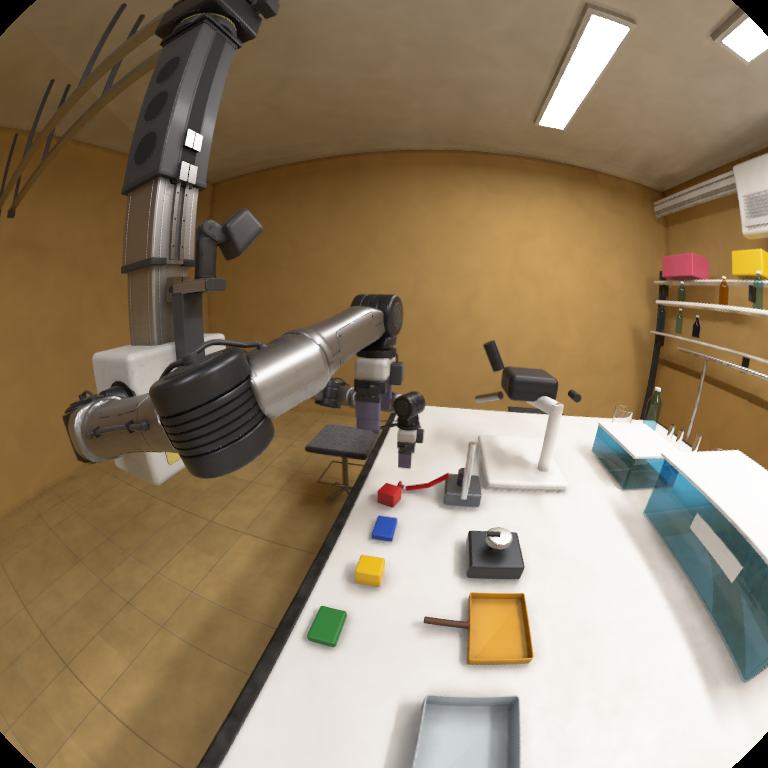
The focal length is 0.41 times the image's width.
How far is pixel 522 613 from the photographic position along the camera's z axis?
51.2 cm

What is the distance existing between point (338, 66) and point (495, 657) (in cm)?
316.7

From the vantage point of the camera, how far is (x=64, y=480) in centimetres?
181.8

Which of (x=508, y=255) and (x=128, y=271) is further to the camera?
(x=508, y=255)

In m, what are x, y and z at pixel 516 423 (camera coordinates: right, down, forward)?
(0.734, 0.219, 1.617)

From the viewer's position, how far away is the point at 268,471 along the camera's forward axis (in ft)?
8.594

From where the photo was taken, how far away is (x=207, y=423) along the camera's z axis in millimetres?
221

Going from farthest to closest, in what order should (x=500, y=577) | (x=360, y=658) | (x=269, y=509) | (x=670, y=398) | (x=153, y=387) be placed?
1. (x=670, y=398)
2. (x=269, y=509)
3. (x=500, y=577)
4. (x=360, y=658)
5. (x=153, y=387)

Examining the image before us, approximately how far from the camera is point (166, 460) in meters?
0.520

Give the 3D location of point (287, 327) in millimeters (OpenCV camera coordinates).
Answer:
(-1254, -734, 3884)

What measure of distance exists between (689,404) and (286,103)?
506.7 cm

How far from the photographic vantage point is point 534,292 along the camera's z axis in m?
3.188

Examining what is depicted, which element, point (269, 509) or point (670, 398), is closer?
point (269, 509)

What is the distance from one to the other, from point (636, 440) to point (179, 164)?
5.674 feet

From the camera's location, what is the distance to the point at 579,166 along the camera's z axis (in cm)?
262.2

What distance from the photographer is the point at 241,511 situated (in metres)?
2.033

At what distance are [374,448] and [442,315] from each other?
2.499m

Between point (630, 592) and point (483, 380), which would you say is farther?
point (483, 380)

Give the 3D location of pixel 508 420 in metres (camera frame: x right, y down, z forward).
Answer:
(0.703, 0.206, 1.661)

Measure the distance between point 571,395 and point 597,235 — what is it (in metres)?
3.242

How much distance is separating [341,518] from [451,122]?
3418mm

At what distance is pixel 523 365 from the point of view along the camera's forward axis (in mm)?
3427

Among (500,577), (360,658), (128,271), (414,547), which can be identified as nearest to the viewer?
(360,658)
